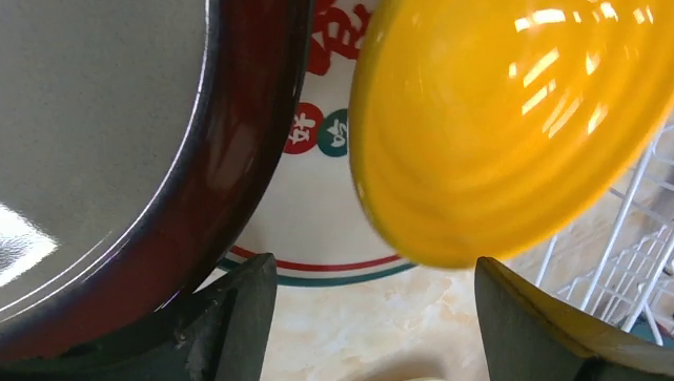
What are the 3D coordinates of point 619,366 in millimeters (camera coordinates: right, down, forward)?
(39, 24, 58)

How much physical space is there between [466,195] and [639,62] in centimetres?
7.5

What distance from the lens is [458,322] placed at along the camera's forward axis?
29.7 cm

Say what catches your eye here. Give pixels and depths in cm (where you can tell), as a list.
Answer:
- orange-yellow bowl [528, 104]: 15.7 cm
- dark-red-rimmed plate [239, 114]

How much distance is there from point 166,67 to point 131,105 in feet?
0.041

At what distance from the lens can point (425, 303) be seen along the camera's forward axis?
263 mm

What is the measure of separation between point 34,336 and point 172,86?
0.227 feet

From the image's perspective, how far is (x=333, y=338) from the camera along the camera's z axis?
0.232 m

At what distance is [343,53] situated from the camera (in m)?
0.146

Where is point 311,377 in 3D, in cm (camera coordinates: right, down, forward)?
(-1.3, 9.9, 23.9)

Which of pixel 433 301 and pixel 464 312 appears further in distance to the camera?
pixel 464 312

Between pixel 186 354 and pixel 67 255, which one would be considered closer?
pixel 186 354

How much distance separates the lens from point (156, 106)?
0.385 ft

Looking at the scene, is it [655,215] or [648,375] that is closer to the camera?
[648,375]

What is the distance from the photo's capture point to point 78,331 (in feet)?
0.367

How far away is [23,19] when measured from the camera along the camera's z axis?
10.2 centimetres

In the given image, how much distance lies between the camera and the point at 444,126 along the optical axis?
148 millimetres

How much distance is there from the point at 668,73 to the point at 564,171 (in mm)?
47
